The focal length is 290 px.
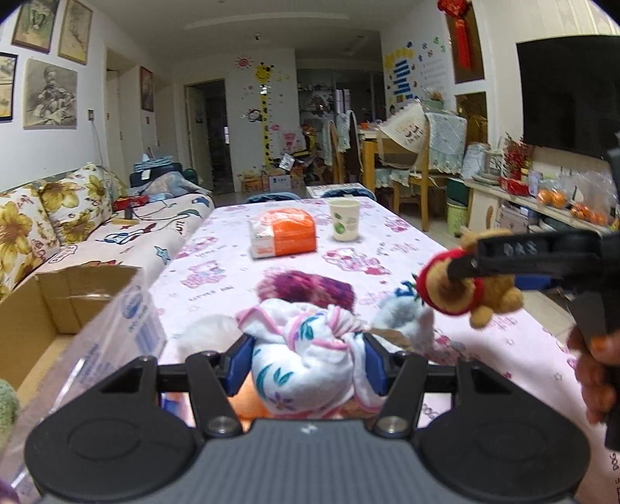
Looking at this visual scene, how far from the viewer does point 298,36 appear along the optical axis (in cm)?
296.0

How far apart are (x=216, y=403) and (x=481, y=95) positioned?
238.3cm

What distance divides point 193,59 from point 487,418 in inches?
189.14

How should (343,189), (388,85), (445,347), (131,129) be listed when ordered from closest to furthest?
(445,347) < (343,189) < (131,129) < (388,85)

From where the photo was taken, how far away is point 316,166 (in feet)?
13.717

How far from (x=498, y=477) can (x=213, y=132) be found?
5473mm

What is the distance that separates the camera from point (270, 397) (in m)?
0.120

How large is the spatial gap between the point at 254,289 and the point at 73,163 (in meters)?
1.861

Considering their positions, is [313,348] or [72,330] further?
[72,330]

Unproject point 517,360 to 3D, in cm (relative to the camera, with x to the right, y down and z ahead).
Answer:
(22.9, 9.6, 24.7)

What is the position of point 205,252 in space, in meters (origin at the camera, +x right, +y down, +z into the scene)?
(-0.221, -0.042, 0.599)

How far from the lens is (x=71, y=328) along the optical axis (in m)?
0.307

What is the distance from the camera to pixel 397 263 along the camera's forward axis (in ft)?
1.621

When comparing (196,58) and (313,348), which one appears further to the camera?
(196,58)

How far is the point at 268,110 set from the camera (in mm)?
3789

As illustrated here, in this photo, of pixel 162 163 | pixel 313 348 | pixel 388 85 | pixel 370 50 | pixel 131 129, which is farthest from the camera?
pixel 370 50

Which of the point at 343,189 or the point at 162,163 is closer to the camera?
the point at 343,189

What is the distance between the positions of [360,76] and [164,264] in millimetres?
5204

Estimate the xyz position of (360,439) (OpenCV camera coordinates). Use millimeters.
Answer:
(13, 42, 64)

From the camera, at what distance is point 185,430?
0.063 metres

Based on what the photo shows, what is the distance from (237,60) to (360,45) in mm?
1845

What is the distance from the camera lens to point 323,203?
964 mm

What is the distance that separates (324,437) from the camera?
0.214 feet
